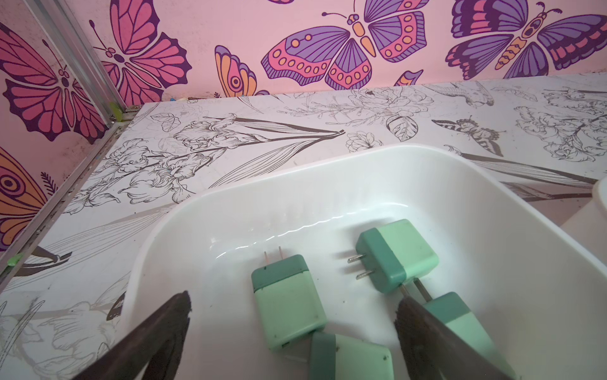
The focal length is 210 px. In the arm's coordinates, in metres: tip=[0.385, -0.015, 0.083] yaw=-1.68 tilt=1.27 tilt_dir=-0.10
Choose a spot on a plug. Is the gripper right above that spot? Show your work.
Plug: at (397, 256)
Going straight down, the gripper lands at: (296, 337)
Offset right in the image ~ 0.075 m
Offset up in the image ~ 0.046 m
Image right, in the arm's axes = (cos(yaw), sin(yaw)) = (cos(-1.68), sin(-1.68)) = (-0.109, -0.994)
Image up, in the arm's axes = (-sin(yaw), cos(yaw)) = (0.994, -0.109)
Move = offset right * image right + offset up * image up = 0.075 * (-0.109, -0.994) + 0.046 * (0.994, -0.109) = (0.038, -0.080) m
Target = tip + move = (0.385, -0.015) + (0.038, -0.080) = (0.423, -0.095) m
Distance to move = sqrt(0.038**2 + (-0.080)**2) = 0.089 m
Lined up (within 0.02 m)? 0.089 >= 0.02, so no
